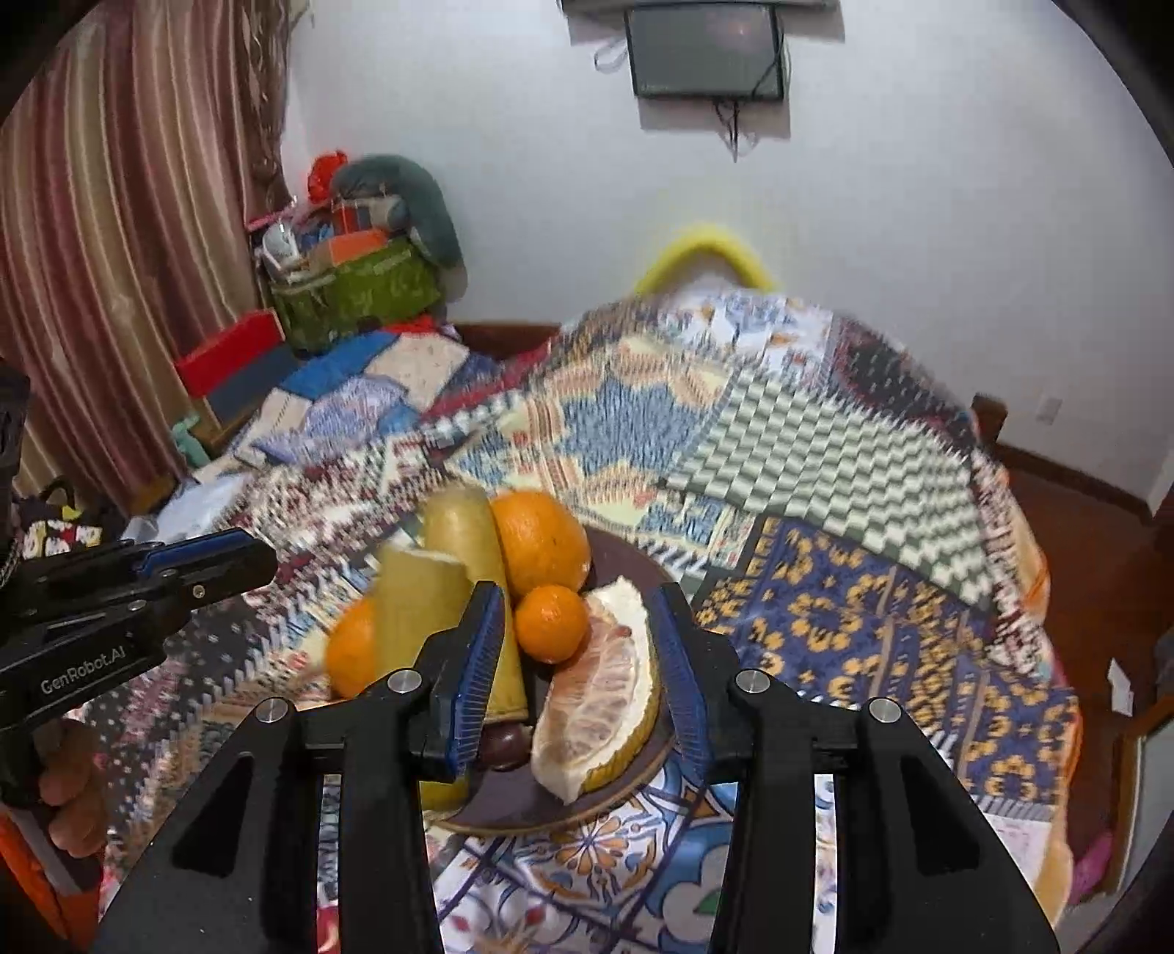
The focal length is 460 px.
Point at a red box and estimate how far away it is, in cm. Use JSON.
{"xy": [228, 360], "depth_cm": 80.2}
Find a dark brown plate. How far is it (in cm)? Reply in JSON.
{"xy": [632, 566], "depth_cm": 25.4}
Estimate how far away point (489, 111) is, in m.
1.056
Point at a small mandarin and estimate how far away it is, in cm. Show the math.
Position in the image: (552, 624)
Opposite edges: (551, 584), (551, 665)
Apparent span = 665 - 584 = 81 px
Real span ≈ 3.7 cm
Depth = focal length × real span / apparent span = 460 × 3.7 / 81 = 21.0 cm
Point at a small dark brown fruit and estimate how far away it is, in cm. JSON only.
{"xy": [507, 742], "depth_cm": 17.3}
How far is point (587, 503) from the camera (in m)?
0.316
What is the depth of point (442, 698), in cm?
7.4
